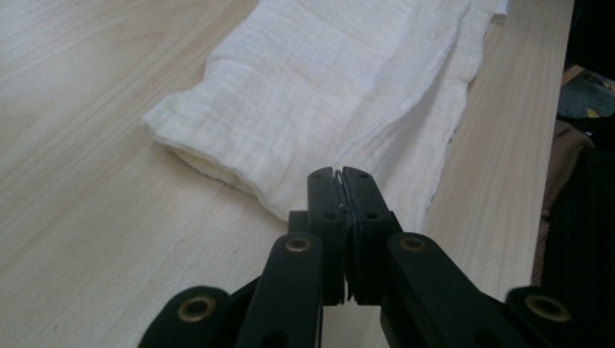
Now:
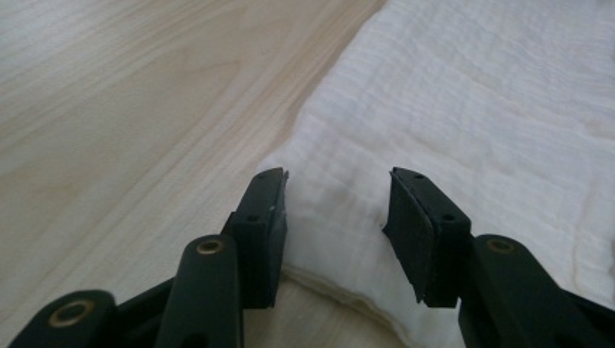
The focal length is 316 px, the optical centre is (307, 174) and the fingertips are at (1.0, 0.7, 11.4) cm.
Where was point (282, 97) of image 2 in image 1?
[195, 55]
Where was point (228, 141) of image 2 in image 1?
[151, 85]
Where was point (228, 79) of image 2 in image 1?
[154, 44]
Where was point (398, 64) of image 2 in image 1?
[284, 24]
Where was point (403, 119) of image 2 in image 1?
[286, 56]
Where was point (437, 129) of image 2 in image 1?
[314, 67]
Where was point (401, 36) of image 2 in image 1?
[288, 6]
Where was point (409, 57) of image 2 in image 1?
[295, 20]
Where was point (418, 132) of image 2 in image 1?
[298, 66]
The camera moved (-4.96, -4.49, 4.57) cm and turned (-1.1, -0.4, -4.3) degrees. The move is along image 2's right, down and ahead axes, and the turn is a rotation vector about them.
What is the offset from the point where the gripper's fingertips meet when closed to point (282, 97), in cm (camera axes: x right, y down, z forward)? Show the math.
In image 1: (195, 55)
Lens distortion: small
With the camera's turn undone = (195, 55) rotated by (1.1, 0.4, 4.3) degrees = (206, 40)
Disparity in x = 206 - 282 = -76 px
Pixels from centre = 206 - 307 = -101 px
Depth = (focal length × move right - pixels from centre × move ahead) / disparity = (316 × (-4.96) - (-101) × 4.57) / (-76) = (-1567.36 - (-461.57)) / (-76) = -1105.79 / (-76) = 14.5 cm
Right of the camera = (x - centre x) × depth / focal length = (282 - 307) × 14.5 / 316 = -1.1 cm
Down from the camera = (y - centre y) × depth / focal length = (97 - 174) × 14.5 / 316 = -3.5 cm
From the fingertips = (right, down, depth) - fingertips = (-1.1, -3.5, 14.5) - (1.0, 0.7, 11.4) = (-2.1, -4.2, 3.1) cm
If I closed now, would that point be between the fingertips? no
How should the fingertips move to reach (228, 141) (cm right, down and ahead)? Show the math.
In image 1: (151, 85)
Lens distortion: small
With the camera's turn undone = (151, 85) rotated by (1.1, 0.4, 4.3) degrees = (160, 67)
Disparity in y = 67 - 141 = -74 px
Pixels from centre = 67 - 174 = -107 px
Depth = (focal length × move down - pixels from centre × move ahead) / disparity = (316 × (-4.49) - (-107) × 4.57) / (-74) = (-1418.84 - (-488.99)) / (-74) = -929.85 / (-74) = 12.6 cm
Right of the camera = (x - centre x) × depth / focal length = (228 - 307) × 12.6 / 316 = -3.1 cm
Down from the camera = (y - centre y) × depth / focal length = (141 - 174) × 12.6 / 316 = -1.3 cm
From the fingertips = (right, down, depth) - fingertips = (-3.1, -1.3, 12.6) - (1.0, 0.7, 11.4) = (-4.1, -2.0, 1.2) cm
If I closed now, would that point be between the fingertips? no
